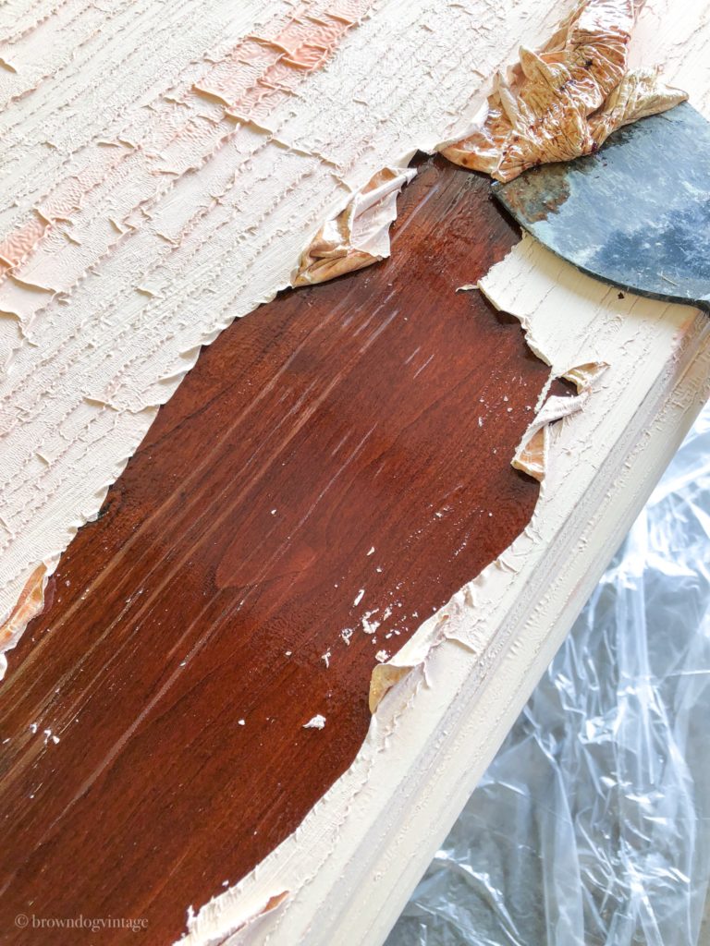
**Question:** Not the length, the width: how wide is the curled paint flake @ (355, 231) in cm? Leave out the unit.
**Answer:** 1.9

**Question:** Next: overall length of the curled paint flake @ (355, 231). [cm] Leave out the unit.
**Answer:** 4.8

